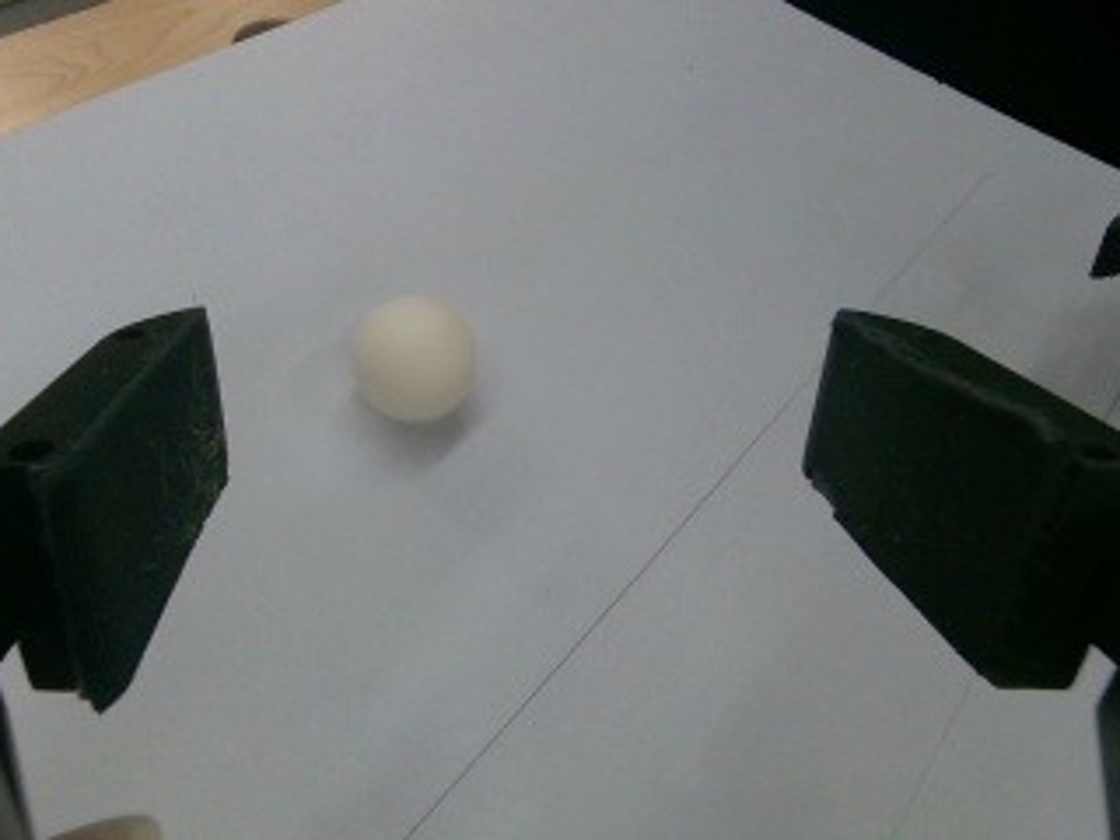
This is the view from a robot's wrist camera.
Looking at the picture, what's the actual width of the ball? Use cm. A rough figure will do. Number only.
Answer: 4
